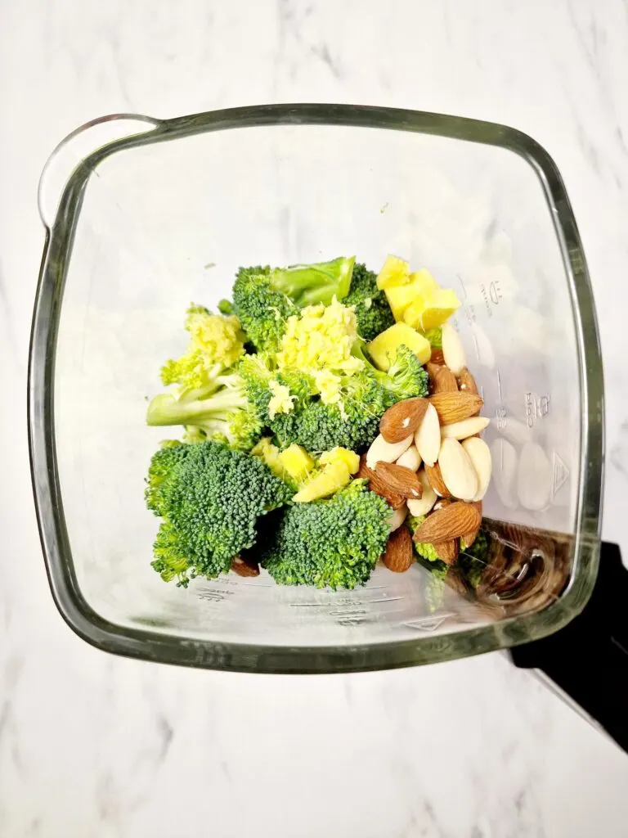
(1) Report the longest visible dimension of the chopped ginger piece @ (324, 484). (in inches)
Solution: 0.8in
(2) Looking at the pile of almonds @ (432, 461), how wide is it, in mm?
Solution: 40mm
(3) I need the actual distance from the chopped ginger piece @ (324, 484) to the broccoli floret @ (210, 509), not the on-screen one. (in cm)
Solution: 3.7cm
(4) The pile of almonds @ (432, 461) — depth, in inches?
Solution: 13.9in
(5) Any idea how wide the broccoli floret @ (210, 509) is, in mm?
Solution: 47mm
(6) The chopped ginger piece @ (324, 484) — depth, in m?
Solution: 0.347m
